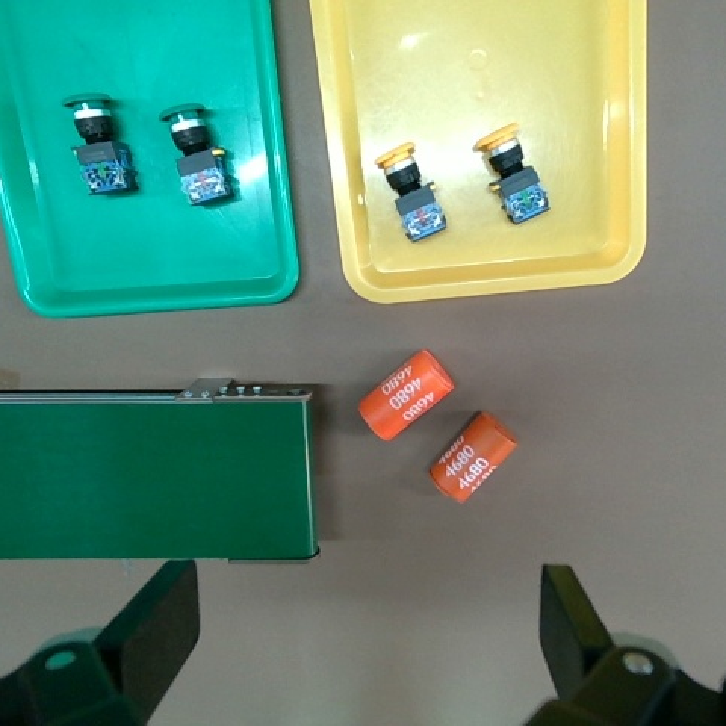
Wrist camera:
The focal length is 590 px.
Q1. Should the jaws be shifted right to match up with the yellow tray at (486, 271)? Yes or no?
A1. Yes.

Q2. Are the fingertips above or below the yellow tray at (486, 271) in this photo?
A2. Below.

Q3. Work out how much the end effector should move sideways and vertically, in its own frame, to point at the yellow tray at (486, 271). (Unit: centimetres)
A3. Right 8.1 cm, up 10.2 cm.

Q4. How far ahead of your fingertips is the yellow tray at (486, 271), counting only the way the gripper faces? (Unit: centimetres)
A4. 38.4 cm.

